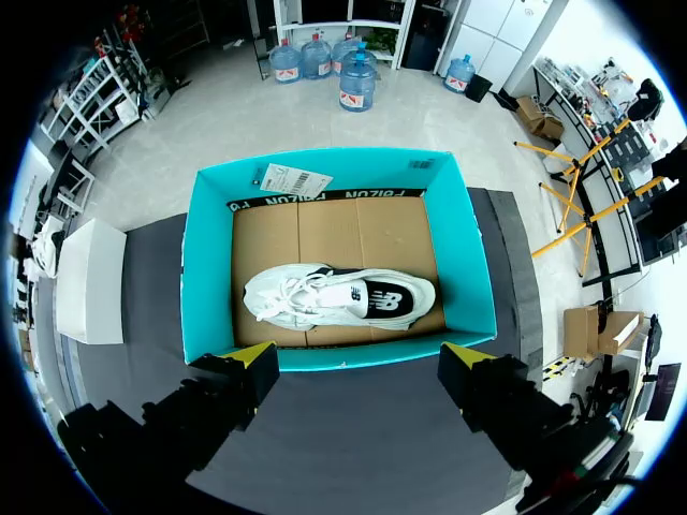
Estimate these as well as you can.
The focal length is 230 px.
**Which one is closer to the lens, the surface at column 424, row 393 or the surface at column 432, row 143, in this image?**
Looking at the surface at column 424, row 393 and the surface at column 432, row 143, what sits nearer the lens is the surface at column 424, row 393.

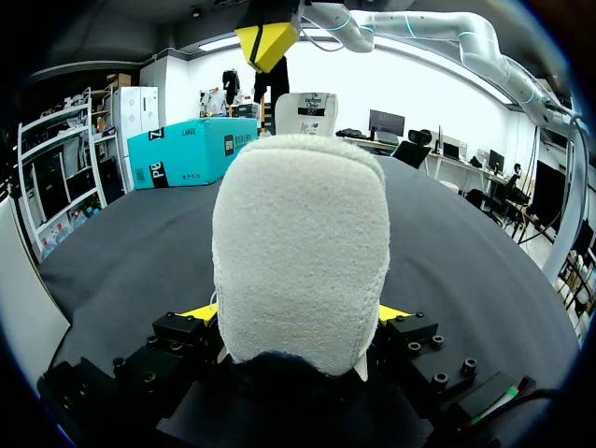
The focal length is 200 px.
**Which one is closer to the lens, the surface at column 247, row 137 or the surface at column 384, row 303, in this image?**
Looking at the surface at column 247, row 137 and the surface at column 384, row 303, what sits nearer the lens is the surface at column 384, row 303.

